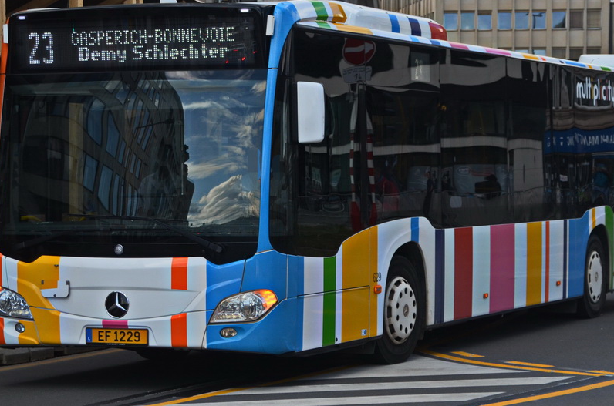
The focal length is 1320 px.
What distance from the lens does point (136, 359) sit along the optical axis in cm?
1210

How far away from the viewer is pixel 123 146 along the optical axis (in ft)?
31.6

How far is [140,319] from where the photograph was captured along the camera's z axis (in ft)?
31.4

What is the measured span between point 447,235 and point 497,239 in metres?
1.17

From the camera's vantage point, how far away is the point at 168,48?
32.0 ft

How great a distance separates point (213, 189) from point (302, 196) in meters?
0.70

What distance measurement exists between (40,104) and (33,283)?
53.6 inches

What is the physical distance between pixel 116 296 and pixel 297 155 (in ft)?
5.53

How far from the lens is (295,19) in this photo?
982 cm

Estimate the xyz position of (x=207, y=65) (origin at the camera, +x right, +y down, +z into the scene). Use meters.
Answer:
(-0.73, -1.01, 9.63)

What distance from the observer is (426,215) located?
38.3ft

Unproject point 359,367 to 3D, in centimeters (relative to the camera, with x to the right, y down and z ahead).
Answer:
(44, 138, 1111)

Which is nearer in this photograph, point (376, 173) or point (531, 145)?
point (376, 173)

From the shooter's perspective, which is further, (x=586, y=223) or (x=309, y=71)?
(x=586, y=223)

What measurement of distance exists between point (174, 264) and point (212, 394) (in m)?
0.99

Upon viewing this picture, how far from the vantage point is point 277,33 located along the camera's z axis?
9.62 metres

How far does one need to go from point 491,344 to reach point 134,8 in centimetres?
526

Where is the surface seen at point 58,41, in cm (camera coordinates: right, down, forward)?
(-190, -123, 1001)

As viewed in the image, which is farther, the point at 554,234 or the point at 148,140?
the point at 554,234

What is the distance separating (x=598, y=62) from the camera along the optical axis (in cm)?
1684

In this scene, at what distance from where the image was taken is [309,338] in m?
9.85
